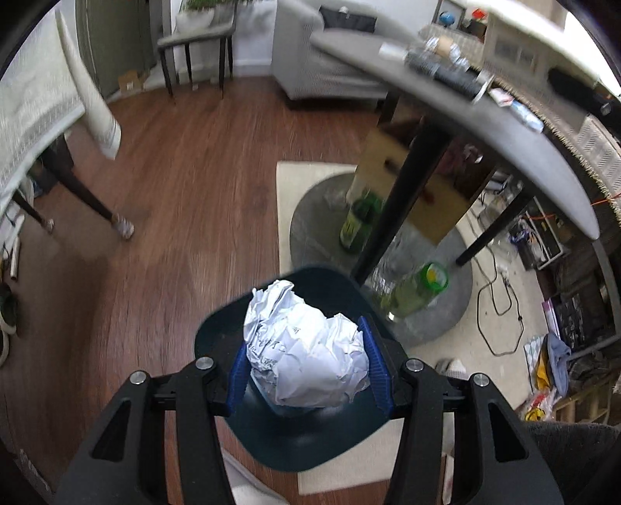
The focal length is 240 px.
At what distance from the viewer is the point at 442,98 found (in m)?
0.115

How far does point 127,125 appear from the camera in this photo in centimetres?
90.9

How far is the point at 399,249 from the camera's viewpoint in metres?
0.361

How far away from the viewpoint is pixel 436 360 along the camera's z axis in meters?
0.532

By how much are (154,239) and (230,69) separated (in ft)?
4.397

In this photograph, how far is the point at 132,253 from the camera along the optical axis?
1.871 ft

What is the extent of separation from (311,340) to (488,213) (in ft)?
3.379

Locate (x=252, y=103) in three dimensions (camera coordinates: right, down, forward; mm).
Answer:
(-295, -801, 1038)

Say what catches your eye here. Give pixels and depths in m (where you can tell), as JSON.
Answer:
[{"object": "dark bin", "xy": [299, 435]}, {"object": "round table", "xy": [505, 128]}, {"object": "crumpled paper ball", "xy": [305, 350], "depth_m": 0.083}]

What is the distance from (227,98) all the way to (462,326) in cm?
150.8

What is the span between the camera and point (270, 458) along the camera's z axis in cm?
19.9

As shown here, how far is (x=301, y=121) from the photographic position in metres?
0.979

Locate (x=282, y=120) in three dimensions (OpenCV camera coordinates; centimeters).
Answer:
(-11.9, -63.4, 97.1)

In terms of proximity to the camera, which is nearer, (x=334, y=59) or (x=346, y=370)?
(x=346, y=370)

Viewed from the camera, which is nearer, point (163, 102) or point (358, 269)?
point (358, 269)

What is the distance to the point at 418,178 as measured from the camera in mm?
190

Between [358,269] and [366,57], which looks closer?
[366,57]

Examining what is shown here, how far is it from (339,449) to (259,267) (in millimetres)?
474
